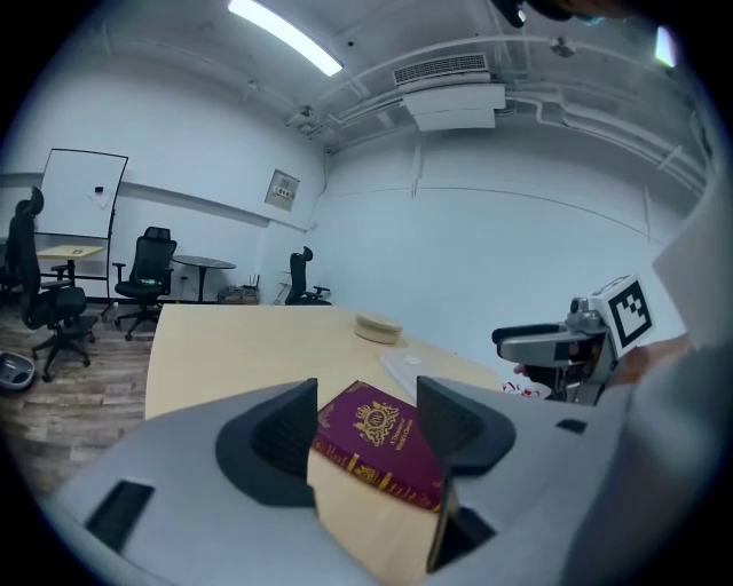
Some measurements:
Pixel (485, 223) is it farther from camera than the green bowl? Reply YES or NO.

There isn't a green bowl in this view.

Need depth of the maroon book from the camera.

0.7 feet.

